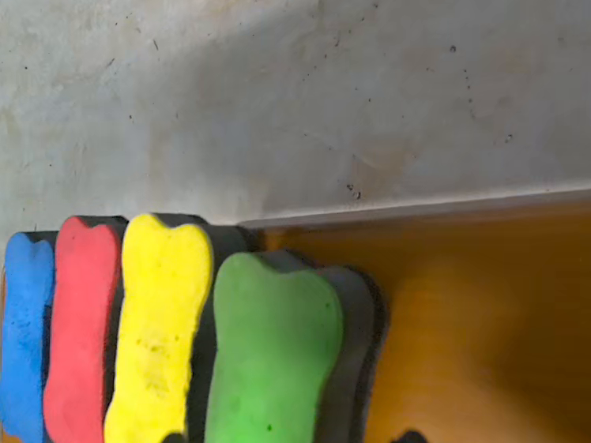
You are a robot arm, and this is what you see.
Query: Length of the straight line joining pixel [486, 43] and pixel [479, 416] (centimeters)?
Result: 19.4 centimetres
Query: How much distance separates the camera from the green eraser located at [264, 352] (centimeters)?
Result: 12.0 centimetres
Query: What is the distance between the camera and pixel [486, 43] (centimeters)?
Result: 25.6 centimetres
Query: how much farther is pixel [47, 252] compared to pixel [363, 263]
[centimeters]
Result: 6.1 centimetres
